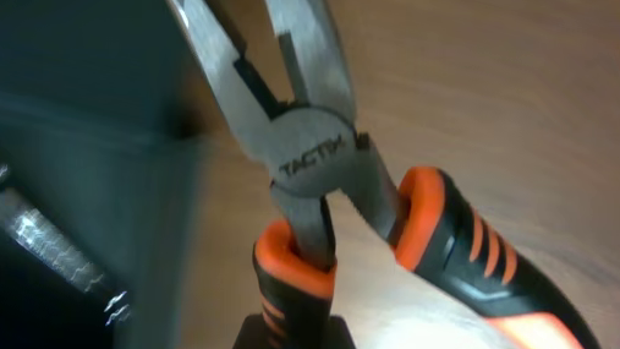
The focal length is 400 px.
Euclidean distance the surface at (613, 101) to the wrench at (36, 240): 39.2 centimetres
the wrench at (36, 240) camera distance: 27.9 centimetres
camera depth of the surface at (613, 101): 24.1 centimetres
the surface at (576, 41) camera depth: 23.5 centimetres
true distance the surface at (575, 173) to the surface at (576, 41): 7.8 centimetres
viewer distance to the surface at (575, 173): 25.0 centimetres
